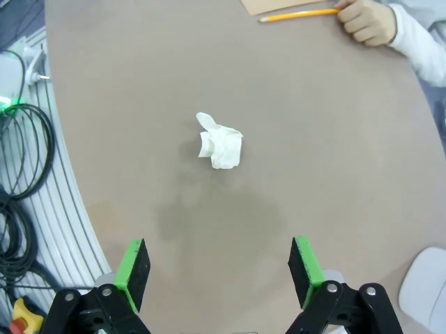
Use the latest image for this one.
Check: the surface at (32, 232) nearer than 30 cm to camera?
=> nope
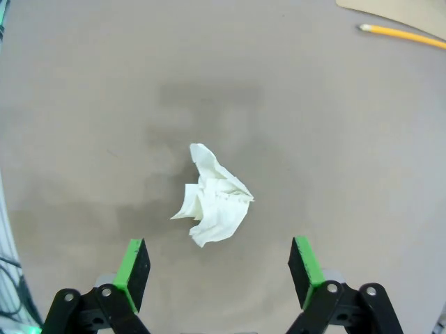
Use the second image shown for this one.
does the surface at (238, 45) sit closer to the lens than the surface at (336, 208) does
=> yep
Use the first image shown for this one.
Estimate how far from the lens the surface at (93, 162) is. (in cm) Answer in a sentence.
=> Along the camera's viewing axis, the surface at (93, 162) is 32.1 cm out.
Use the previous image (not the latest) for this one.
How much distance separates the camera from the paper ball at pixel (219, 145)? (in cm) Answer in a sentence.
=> The depth of the paper ball at pixel (219, 145) is 30.1 cm.
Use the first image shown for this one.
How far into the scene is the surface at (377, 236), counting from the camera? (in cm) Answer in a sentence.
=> The camera's distance to the surface at (377, 236) comes out to 33.1 cm.
